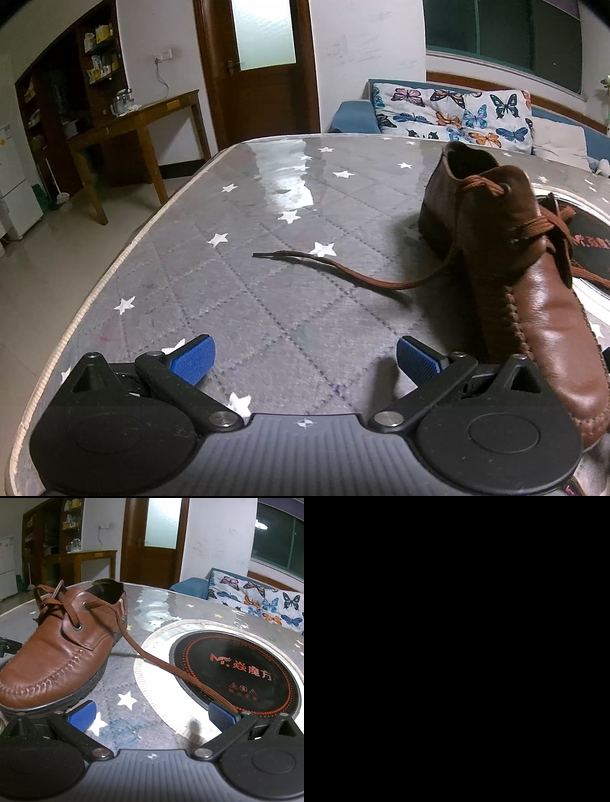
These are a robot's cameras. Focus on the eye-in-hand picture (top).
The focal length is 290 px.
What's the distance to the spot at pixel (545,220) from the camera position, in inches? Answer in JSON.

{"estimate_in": 4.1}

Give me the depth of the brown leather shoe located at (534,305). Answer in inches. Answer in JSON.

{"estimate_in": 4.3}

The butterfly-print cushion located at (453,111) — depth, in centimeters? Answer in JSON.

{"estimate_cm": 141.7}

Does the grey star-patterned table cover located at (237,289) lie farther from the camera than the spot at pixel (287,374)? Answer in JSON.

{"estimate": true}

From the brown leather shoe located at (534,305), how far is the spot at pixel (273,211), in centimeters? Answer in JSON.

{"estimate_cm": 26.1}

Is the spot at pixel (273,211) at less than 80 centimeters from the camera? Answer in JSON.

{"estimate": true}

